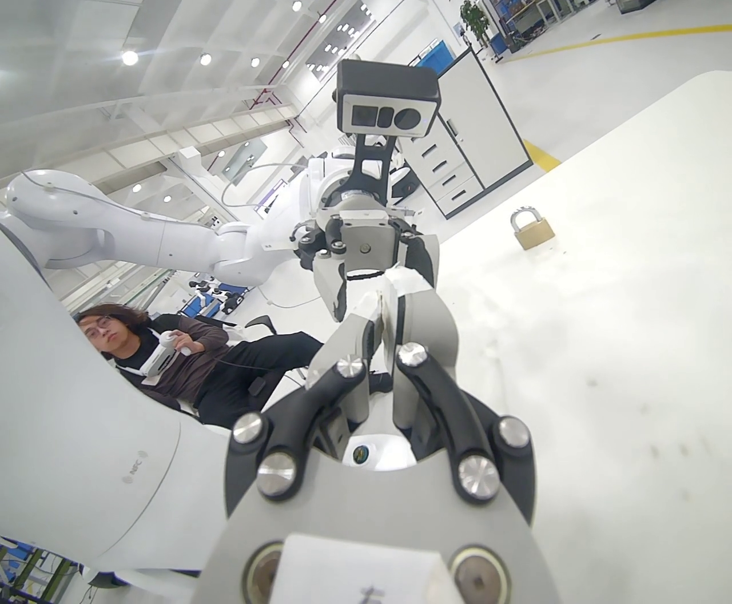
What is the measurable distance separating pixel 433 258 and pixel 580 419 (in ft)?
0.611

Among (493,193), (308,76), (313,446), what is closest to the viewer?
(313,446)

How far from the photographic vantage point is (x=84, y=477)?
274 mm

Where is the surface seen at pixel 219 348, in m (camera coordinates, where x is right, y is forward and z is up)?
(-0.707, 1.303, -0.307)

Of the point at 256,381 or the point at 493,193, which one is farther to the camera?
the point at 493,193

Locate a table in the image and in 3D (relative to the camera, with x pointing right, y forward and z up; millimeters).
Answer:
(628, 297), at (255, 256, -13)

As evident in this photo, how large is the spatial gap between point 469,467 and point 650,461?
0.738 feet

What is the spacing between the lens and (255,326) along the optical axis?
150.1 cm

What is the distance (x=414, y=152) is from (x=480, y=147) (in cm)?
48.5

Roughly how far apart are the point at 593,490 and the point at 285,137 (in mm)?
6618

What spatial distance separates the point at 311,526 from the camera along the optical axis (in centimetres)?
5.5

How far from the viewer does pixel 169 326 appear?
4.108 feet

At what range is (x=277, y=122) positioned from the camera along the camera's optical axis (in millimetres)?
5672

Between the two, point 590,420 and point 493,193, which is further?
point 493,193

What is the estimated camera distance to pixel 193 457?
14.92 inches

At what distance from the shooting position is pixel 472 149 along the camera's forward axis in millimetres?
2068

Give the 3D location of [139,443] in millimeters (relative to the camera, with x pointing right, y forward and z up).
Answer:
(-295, 331, -207)

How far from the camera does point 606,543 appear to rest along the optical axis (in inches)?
6.18

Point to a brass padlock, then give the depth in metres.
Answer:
[532, 227], 0.386 metres
